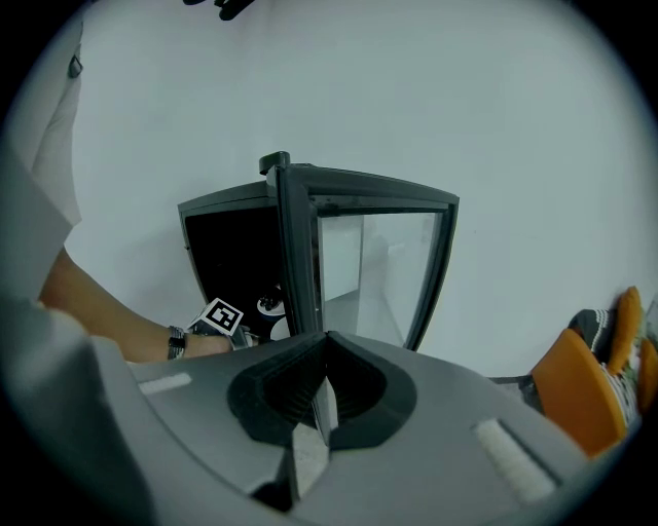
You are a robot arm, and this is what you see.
Camera-to-point (367, 264) range?

About 225 millimetres.

Camera-to-point (217, 335) range?

About 226 millimetres.

Camera-to-point (284, 204) range?

About 106 millimetres.

